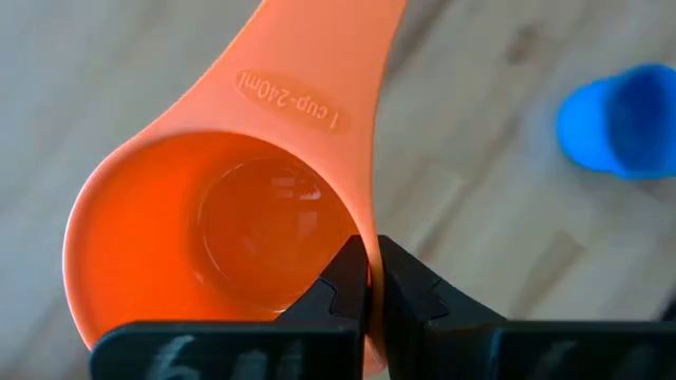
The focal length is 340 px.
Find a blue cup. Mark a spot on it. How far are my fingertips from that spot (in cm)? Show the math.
Where the fingertips would meet: pixel (372, 252), depth ≈ 11.0 cm
Blue cup: pixel (639, 121), depth ≈ 25.6 cm
Ahead = object depth - fingertip depth = 25.6 - 11.0 = 14.6 cm
Right of the fingertips ≈ 21.6 cm
Down from the fingertips ≈ -7.3 cm
Straight-line distance = sqrt(ahead^2 + right^2 + down^2) = sqrt(14.6^2 + 21.6^2 + (-7.3)^2) = 27.1 cm
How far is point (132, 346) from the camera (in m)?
0.04
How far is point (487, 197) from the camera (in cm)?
26.8
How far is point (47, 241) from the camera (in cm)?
21.9
